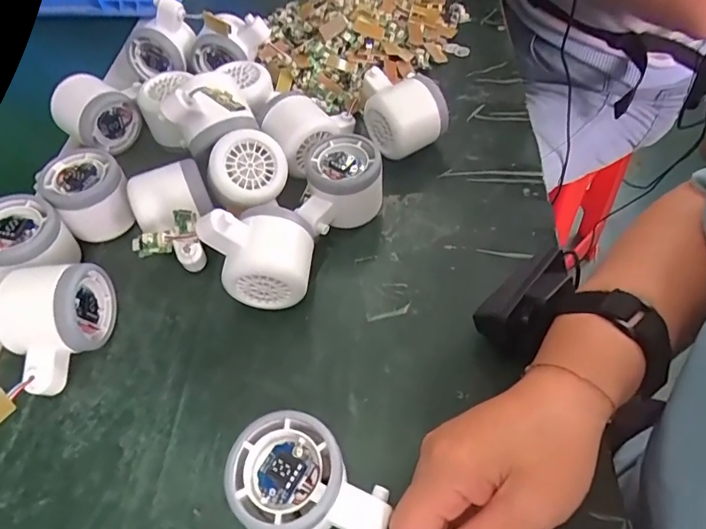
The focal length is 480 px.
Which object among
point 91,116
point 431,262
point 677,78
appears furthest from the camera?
point 677,78

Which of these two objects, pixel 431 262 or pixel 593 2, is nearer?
pixel 431 262

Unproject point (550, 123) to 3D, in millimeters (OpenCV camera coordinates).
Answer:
(287, -206, 694)

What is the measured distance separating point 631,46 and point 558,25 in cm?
10.3

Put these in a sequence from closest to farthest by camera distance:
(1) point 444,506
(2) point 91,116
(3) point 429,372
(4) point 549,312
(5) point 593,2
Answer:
(1) point 444,506, (4) point 549,312, (3) point 429,372, (2) point 91,116, (5) point 593,2

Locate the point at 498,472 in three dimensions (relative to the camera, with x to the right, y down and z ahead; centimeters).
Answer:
(6.6, 9.5, 21.6)

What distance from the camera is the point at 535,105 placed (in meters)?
0.713

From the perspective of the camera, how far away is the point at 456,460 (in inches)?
8.74

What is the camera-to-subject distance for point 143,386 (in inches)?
12.69

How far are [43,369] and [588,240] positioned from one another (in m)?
1.132

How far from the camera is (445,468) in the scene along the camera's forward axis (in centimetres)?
22.4

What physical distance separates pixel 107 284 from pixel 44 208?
74 millimetres

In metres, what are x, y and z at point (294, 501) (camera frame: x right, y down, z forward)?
(-0.029, 0.118, 0.237)

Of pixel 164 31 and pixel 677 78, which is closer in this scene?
pixel 164 31

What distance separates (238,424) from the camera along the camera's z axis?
306 mm

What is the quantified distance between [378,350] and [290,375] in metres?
0.063

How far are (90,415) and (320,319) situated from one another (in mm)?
163

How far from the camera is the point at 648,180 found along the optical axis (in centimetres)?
97.7

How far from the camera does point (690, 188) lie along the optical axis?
12.34 inches

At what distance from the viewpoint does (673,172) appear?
0.957 metres

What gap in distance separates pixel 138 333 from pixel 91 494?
0.107 meters

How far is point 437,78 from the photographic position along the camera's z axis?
0.492 metres

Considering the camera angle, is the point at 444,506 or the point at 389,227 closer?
the point at 444,506
